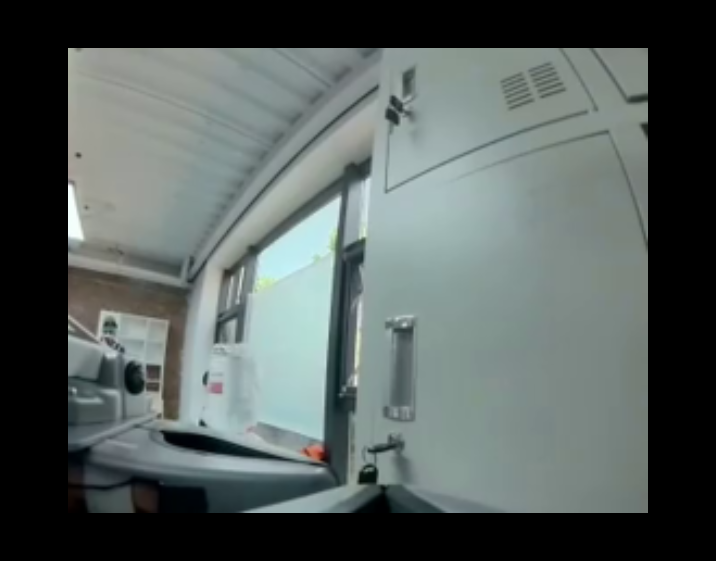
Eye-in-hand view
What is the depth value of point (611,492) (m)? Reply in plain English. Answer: The distance from the camera to point (611,492) is 0.09m.
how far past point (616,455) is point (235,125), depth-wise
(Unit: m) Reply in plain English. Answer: Along the optical axis, point (235,125) is offset behind point (616,455) by 1.85m.
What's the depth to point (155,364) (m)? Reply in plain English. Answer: From the lens, point (155,364) is about 3.48m away.
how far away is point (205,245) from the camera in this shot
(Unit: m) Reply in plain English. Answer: The depth at point (205,245) is 3.47m.
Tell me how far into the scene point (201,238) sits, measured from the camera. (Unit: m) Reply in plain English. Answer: The picture puts point (201,238) at a depth of 3.52m.
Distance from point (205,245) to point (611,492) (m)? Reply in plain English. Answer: The vector from point (611,492) to point (205,245) has a length of 4.08m.
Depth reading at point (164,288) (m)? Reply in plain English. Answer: The distance between the lens and point (164,288) is 3.89m.
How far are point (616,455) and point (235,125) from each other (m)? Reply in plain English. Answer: The distance of point (616,455) from point (235,125) is about 2.52m.
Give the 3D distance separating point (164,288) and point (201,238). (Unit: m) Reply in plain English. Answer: Measured point to point, point (164,288) and point (201,238) are 1.19m apart.
